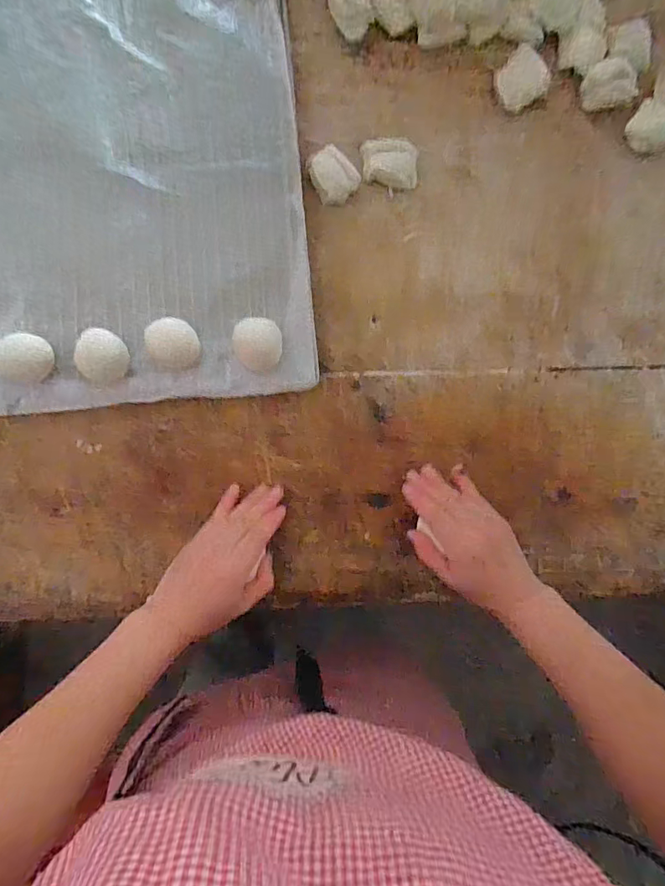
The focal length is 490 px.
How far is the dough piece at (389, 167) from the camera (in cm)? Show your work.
Edge pixels: (360, 154), (418, 154)
True span: about 5.9 cm
Span in pixels = 418 - 360 = 58 px
Distance from the camera = focal length * true span / span in pixels = 490 * 5.9 / 58 = 49.8 cm
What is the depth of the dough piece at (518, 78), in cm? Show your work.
Edge pixels: (543, 58), (500, 105)
True span: about 6.7 cm
Span in pixels = sqrt((543 - 500)^2 + (105 - 58)^2) = 64 px
Distance from the camera = focal length * true span / span in pixels = 490 * 6.7 / 64 = 51.3 cm
